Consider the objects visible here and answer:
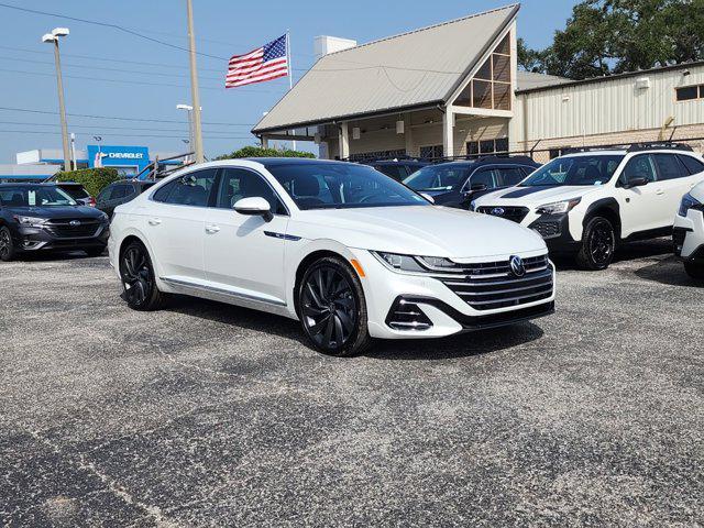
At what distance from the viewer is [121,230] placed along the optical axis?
25.1 feet

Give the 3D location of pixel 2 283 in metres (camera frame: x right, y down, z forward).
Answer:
(-5.03, 0.28, 10.38)

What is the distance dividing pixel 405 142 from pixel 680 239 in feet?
85.7

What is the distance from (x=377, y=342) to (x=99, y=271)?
7277 mm

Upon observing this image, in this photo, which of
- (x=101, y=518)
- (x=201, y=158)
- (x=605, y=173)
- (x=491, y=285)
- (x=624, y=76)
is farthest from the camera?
(x=624, y=76)

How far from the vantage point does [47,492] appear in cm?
318

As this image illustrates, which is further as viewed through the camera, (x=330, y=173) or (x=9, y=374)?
(x=330, y=173)

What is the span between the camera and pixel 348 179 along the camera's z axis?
253 inches

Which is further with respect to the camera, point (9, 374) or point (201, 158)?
point (201, 158)

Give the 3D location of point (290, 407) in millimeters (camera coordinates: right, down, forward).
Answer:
(-359, 844, 4234)

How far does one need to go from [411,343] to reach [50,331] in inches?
134

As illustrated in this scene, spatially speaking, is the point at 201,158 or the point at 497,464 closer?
the point at 497,464

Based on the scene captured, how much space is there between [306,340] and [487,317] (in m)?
1.59

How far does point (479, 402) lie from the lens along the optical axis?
423cm

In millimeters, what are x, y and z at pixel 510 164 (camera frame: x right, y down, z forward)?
(2911, -1823, 13195)

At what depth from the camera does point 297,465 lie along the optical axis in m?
3.40

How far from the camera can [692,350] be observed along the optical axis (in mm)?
5324

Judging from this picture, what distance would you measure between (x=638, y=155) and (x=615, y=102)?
17992 millimetres

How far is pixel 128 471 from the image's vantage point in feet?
11.1

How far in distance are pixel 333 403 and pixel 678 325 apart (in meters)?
3.51

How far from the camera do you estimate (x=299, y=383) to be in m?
4.72

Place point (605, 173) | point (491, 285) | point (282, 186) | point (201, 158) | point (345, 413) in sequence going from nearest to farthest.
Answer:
point (345, 413), point (491, 285), point (282, 186), point (605, 173), point (201, 158)

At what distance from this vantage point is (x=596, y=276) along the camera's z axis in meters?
9.28
